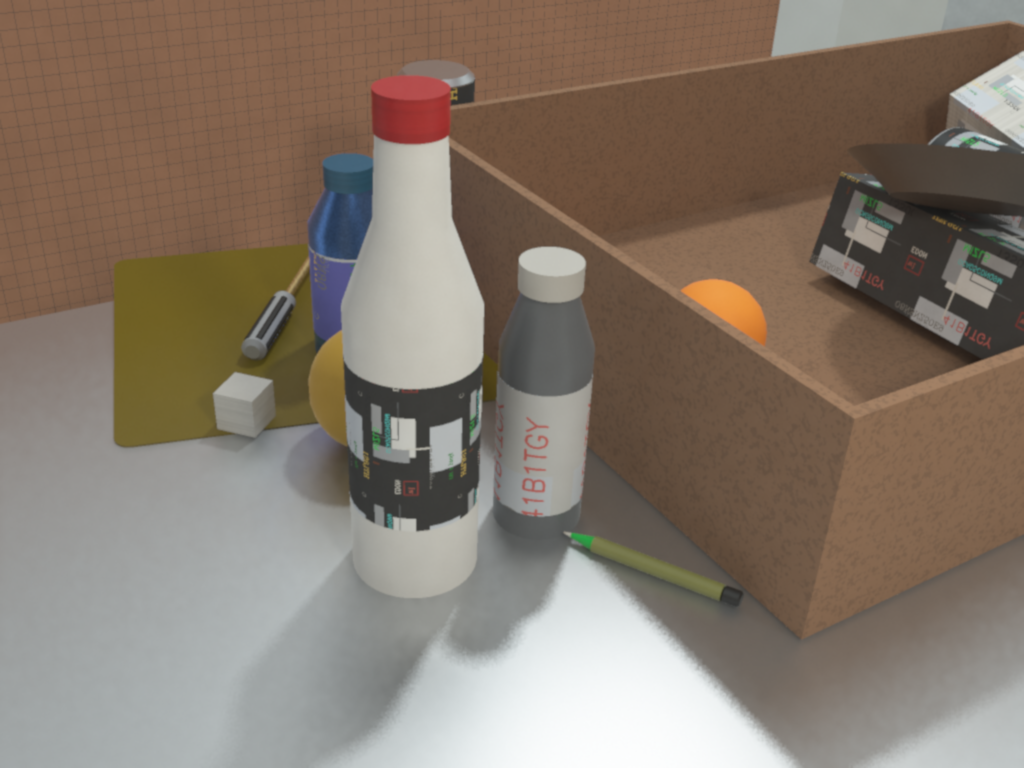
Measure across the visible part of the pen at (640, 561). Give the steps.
Real size ≈ 9.2 cm
Endpoints: (564, 532), (741, 600)
Apparent size = √((741 - 564)² + (600 - 532)²) = 190 px
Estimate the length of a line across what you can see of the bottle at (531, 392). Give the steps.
Real size ≈ 4.4 cm
Endpoints: (497, 390), (590, 396)
Apparent size = √((590 - 497)² + (396 - 390)²) = 93 px
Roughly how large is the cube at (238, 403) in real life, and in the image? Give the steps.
Real size ≈ 3.4 cm
Endpoints: (214, 398), (274, 411)
Apparent size = √((274 - 214)² + (411 - 398)²) = 61 px
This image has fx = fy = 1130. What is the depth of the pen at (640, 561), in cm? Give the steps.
Distance = focal length · real size / apparent size = 1130 · 9.2 / 190 = 54.7 cm
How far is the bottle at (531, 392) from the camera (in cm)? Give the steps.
Distance = focal length · real size / apparent size = 1130 · 4.4 / 93 = 53.5 cm
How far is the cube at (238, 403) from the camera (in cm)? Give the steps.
Distance = focal length · real size / apparent size = 1130 · 3.4 / 61 = 63.0 cm
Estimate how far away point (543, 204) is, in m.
0.614
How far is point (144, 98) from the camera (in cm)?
101.8
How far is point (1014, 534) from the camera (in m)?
0.574
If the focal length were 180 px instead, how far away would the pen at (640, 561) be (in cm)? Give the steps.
Distance = focal length · real size / apparent size = 180 · 9.2 / 190 = 8.7 cm
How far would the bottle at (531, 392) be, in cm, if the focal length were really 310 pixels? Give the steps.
Distance = focal length · real size / apparent size = 310 · 4.4 / 93 = 14.7 cm
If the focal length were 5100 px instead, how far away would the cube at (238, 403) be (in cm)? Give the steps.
Distance = focal length · real size / apparent size = 5100 · 3.4 / 61 = 284.3 cm
